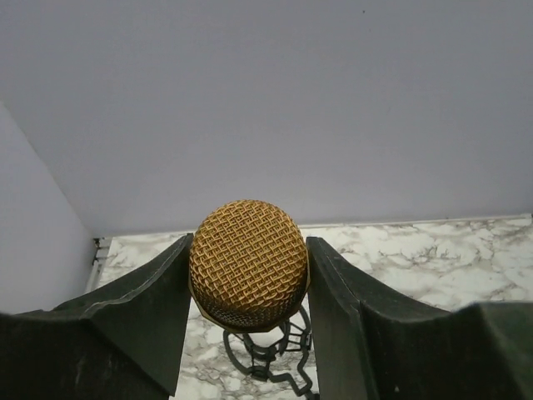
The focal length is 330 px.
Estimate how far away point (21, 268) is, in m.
0.537
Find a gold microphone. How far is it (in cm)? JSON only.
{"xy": [248, 262], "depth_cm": 11.9}
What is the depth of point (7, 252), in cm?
50.9
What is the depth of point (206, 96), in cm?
55.1
